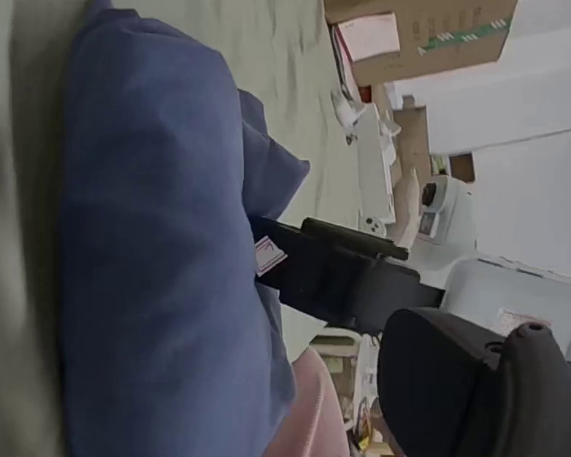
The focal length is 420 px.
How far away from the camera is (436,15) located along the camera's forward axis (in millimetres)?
879

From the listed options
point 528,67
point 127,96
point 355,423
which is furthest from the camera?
point 528,67

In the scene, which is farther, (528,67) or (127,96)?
(528,67)

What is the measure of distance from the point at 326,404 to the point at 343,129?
540 mm

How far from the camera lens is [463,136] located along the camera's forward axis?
9.503 feet

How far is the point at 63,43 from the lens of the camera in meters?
0.135

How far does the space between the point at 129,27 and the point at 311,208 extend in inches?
15.06

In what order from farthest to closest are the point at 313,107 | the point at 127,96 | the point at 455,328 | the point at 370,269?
the point at 313,107 → the point at 370,269 → the point at 127,96 → the point at 455,328

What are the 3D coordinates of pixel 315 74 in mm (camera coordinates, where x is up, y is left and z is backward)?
(228, -51, -602)

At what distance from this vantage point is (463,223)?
0.230 m

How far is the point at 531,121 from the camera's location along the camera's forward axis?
2.748 m

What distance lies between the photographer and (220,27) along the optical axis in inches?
11.10

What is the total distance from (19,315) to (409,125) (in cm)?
195.3

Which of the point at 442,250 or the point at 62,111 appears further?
the point at 442,250

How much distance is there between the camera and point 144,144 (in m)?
0.117

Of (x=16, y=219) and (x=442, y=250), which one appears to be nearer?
(x=16, y=219)

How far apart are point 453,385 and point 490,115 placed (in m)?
3.231

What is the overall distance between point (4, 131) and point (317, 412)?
423mm

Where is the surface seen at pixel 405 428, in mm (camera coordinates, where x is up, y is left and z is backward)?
(-47, -30, -92)

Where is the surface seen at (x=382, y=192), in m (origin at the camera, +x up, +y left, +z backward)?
(0.076, -0.226, -0.964)

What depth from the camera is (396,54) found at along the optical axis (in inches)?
42.11

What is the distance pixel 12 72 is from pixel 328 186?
50.7cm

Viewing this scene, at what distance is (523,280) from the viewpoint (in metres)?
0.210
